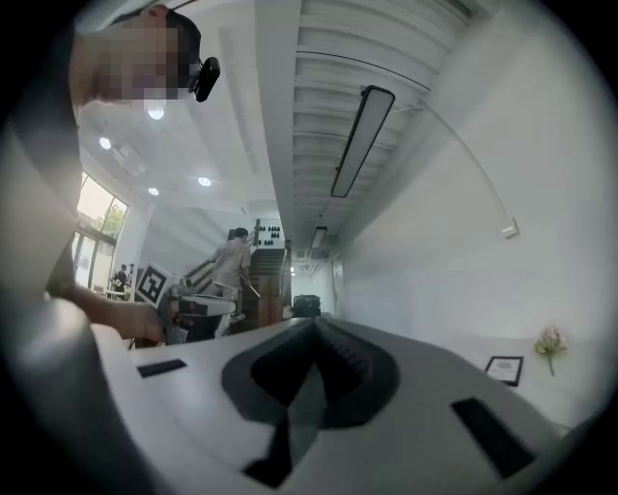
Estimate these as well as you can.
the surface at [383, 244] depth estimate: 5.8 feet.
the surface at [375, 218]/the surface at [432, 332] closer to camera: The surface at [432, 332].
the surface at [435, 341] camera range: 2.8 feet.
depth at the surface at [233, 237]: 11.2 feet.
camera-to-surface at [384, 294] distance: 5.6 feet.
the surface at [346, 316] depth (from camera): 10.4 feet.
